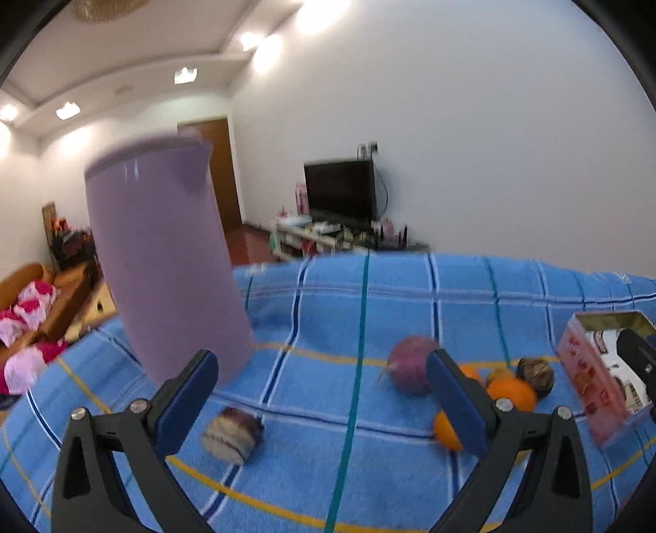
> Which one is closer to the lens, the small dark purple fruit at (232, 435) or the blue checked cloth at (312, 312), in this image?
The small dark purple fruit.
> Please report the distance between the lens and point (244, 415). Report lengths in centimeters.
14.5 cm.
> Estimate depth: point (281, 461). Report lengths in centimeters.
13.4 cm.
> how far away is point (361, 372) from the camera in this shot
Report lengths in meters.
0.205 m.
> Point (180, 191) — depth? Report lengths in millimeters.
152 mm.
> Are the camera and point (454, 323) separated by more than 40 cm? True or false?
False.
